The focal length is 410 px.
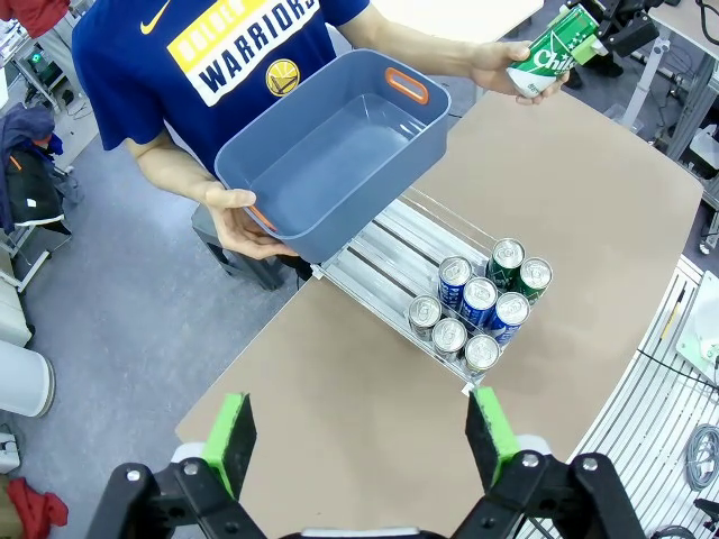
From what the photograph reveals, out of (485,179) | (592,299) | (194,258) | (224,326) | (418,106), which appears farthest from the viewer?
(194,258)

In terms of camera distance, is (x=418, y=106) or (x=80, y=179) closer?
(x=418, y=106)

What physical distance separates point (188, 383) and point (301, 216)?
1.463 metres

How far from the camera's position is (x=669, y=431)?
66.4 centimetres

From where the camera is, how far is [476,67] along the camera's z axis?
20.49 inches

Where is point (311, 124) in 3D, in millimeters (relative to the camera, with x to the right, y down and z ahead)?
(-74, -225, 582)

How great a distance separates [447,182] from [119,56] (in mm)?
658

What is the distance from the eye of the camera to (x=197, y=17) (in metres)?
0.451

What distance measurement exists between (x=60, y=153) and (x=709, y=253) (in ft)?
12.704

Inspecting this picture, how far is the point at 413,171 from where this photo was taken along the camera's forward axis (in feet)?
1.641

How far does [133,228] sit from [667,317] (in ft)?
8.163

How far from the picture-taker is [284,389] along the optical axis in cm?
72.5

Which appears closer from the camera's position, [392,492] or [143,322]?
[392,492]

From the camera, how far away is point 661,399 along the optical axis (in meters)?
0.696

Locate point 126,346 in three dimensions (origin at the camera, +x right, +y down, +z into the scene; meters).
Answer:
(-1.197, 0.378, 1.805)

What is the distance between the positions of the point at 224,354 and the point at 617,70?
280.9 cm

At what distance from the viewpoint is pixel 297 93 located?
1.718 ft

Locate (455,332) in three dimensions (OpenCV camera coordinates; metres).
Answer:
(0.140, 0.090, 0.586)

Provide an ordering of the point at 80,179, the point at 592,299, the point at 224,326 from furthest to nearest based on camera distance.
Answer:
1. the point at 80,179
2. the point at 224,326
3. the point at 592,299

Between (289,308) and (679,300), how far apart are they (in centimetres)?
91.6

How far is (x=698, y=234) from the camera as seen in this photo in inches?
60.93

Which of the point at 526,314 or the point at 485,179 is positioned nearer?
the point at 526,314

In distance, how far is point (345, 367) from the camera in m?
0.722
